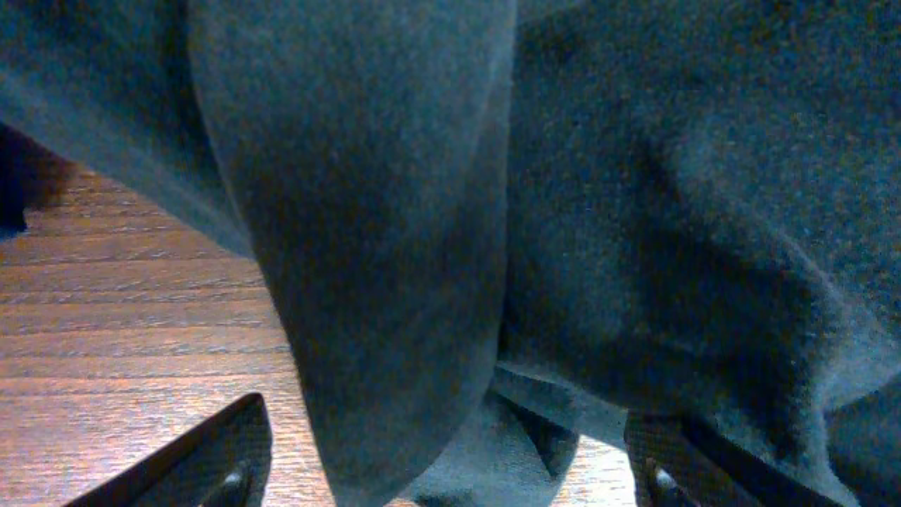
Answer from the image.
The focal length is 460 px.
(1) Need to know: does aligning with the fabric at pixel (x=552, y=196) require a leftward move of the jaws?
[a] No
[b] Yes
Solution: [a]
(2) how far do I still have to push forward to be even with the fabric at pixel (x=552, y=196)
[a] 6.1 cm
[b] 2.9 cm
Solution: [b]
